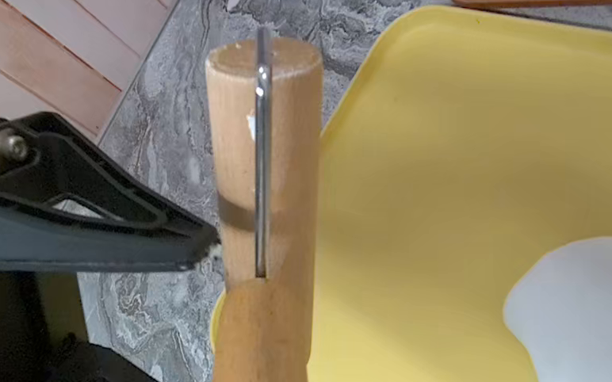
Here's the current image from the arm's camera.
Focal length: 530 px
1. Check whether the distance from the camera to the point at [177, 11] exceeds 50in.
Nope
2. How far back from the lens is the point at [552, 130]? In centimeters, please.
Somewhere near 31cm.
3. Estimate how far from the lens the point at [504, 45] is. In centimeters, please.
35cm, roughly.
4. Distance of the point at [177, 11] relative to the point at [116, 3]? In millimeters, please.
About 96mm.
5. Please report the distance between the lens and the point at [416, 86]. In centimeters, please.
Roughly 38cm.
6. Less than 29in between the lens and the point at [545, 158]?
Yep
